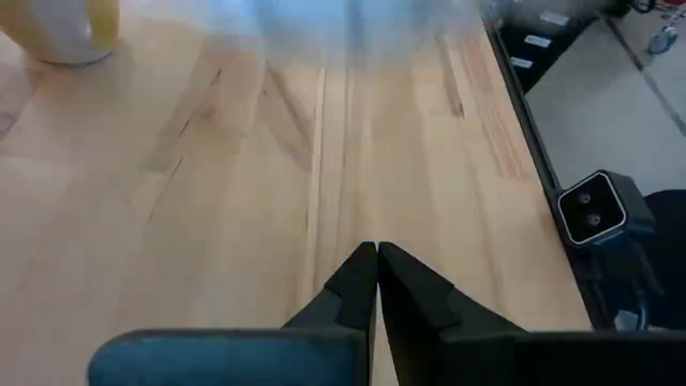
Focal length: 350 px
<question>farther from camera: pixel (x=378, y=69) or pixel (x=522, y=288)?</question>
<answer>Pixel (x=378, y=69).</answer>
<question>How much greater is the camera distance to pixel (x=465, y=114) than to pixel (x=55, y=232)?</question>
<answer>Approx. 148 mm.</answer>
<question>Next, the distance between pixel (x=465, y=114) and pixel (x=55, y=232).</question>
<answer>Approx. 333 mm.</answer>
